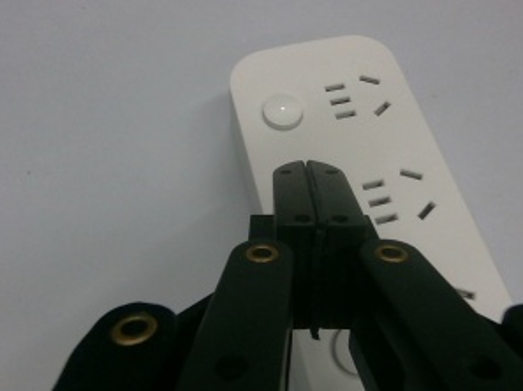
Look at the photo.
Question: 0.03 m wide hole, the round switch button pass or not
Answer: yes

